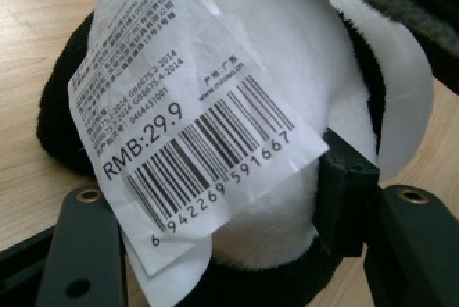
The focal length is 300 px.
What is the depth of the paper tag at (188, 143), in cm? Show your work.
Real span ≈ 5.7 cm
Edge pixels: (107, 30), (238, 212)
Span in the image = √((238 - 107)² + (212 - 30)²) = 224 px
Depth = focal length · real span / span in the image = 300 · 5.7 / 224 = 7.6 cm
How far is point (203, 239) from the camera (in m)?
0.070
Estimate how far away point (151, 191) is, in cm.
7.3
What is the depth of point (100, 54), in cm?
8.3
